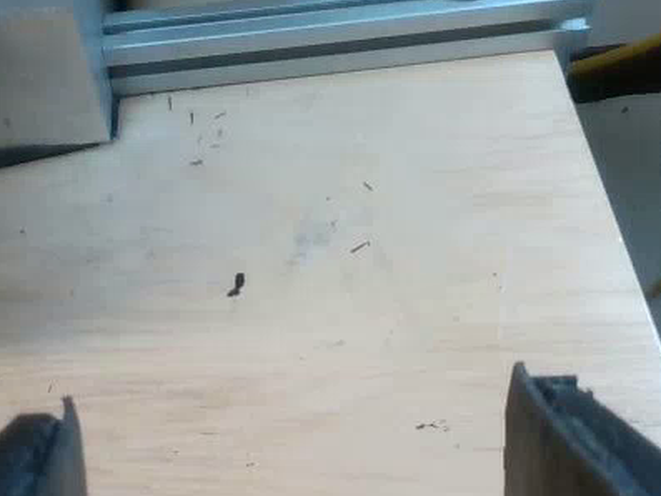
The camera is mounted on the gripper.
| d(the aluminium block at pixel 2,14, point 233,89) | 0.127m |
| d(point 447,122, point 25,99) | 0.199m |
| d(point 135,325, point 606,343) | 0.188m |
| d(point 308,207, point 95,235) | 0.097m |
